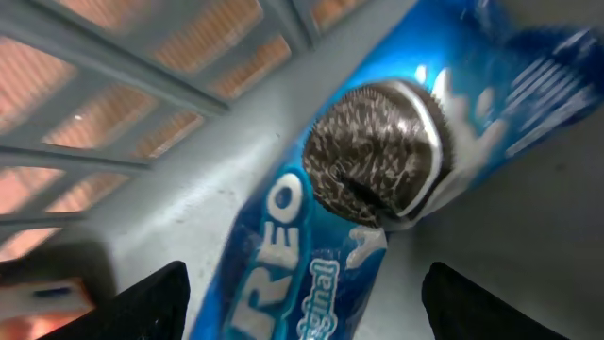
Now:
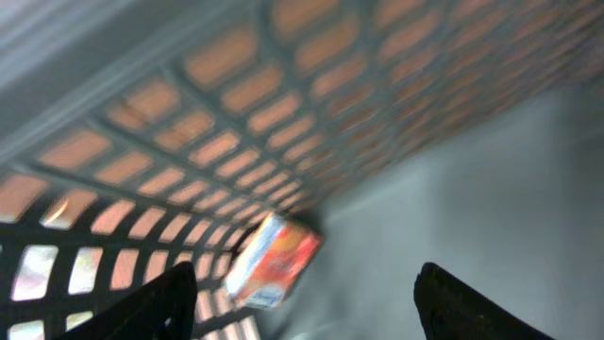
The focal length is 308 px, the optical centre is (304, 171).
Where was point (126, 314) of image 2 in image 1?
on the gripper
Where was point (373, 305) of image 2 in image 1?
out of view
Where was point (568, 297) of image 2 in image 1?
out of view
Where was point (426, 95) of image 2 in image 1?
out of view
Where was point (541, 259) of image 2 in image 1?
out of view
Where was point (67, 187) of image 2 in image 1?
out of view
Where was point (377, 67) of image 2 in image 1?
out of view
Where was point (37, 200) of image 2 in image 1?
out of view
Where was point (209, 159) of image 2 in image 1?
out of view
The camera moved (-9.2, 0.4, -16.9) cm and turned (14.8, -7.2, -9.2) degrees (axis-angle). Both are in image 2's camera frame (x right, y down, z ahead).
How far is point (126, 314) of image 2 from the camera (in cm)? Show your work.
Same point in image 1: it moves with the camera, so can't triangulate
Estimated depth ≈ 6.3 cm
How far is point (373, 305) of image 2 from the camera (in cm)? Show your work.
Same point in image 1: out of view, so can't triangulate
Estimated depth ≈ 25.8 cm
